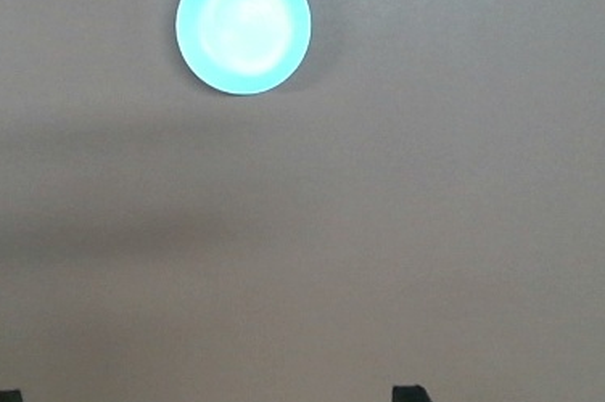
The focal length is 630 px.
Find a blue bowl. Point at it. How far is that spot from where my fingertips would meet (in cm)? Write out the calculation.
Where the fingertips would meet: at (209, 398), depth ≈ 16.4 cm
Blue bowl: at (245, 26), depth ≈ 58.8 cm
Forward = object depth − fingertip depth = 58.8 − 16.4 = 42.4 cm
Right of the fingertips ≈ 0.6 cm
Down from the fingertips ≈ -19.7 cm
Distance = √(forward² + right² + down²) = √(42.4² + 0.6² + (-19.7)²) = 46.8 cm
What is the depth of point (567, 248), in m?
0.627
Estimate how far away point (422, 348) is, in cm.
65.9
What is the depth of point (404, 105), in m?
0.603
